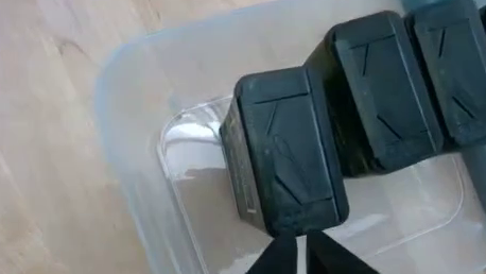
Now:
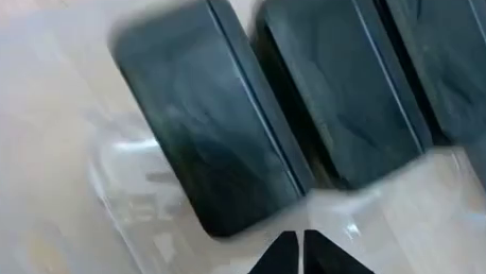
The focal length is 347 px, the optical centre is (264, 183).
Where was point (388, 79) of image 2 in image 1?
[415, 93]
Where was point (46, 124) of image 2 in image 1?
[130, 106]
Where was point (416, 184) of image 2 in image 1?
[424, 192]
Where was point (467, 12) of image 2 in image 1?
[475, 53]
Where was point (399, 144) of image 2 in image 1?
[419, 141]
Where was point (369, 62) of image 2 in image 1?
[403, 80]
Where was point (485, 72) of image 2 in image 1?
[485, 97]
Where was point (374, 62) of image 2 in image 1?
[406, 80]
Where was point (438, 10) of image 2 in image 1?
[455, 49]
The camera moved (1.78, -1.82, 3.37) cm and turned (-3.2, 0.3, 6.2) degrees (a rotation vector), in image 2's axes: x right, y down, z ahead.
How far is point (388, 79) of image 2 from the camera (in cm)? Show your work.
Match in image 1: (415, 93)
Lens distortion: small
With the camera's turn undone = (415, 93) rotated by (3.2, -0.3, -6.2) degrees = (404, 56)
Shift in y = 56 - 79 = -23 px
Pixels from centre = 56 - 183 = -127 px
Depth = (focal length * move down - pixels from centre * move ahead) / shift = (347 * (-1.82) - (-127) * 3.37) / (-23) = (-631.54 - (-427.99)) / (-23) = -203.55 / (-23) = 8.8 cm
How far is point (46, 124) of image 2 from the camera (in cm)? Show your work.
Match in image 1: (130, 106)
Lens distortion: small
With the camera's turn undone = (130, 106) rotated by (3.2, -0.3, -6.2) degrees = (117, 101)
Shift in x = 117 - 46 = 71 px
Pixels from centre = 117 - 264 = -147 px
Depth = (focal length * move right - pixels from centre * move ahead) / shift = (347 * 1.78 - (-147) * 3.37) / 71 = (617.66 - (-495.39)) / 71 = 1113.05 / 71 = 15.7 cm
